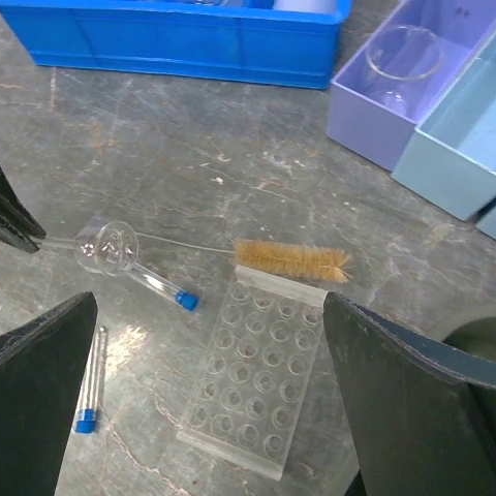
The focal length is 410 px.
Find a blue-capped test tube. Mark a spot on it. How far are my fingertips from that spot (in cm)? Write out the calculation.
Where the fingertips would meet: at (208, 305), depth ≈ 14.9 cm
Blue-capped test tube: at (95, 367), depth ≈ 33.4 cm
Ahead = object depth − fingertip depth = 33.4 − 14.9 = 18.5 cm
Right of the fingertips ≈ -9.6 cm
Down from the fingertips ≈ 7.8 cm
Distance = √(ahead² + right² + down²) = √(18.5² + (-9.6)² + 7.8²) = 22.3 cm
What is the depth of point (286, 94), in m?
0.41
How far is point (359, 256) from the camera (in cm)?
33.8
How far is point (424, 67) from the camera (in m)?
0.39
